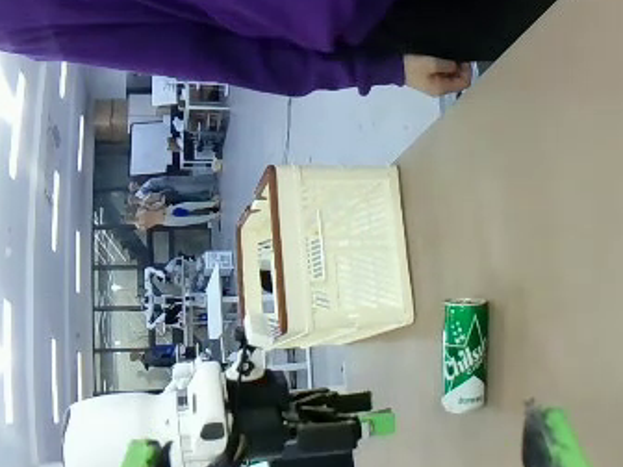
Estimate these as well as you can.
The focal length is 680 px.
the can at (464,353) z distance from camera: 28 in
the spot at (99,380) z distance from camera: 192 in
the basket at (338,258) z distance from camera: 34 in
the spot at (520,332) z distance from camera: 26 in
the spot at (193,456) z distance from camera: 24 in
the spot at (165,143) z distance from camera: 194 in
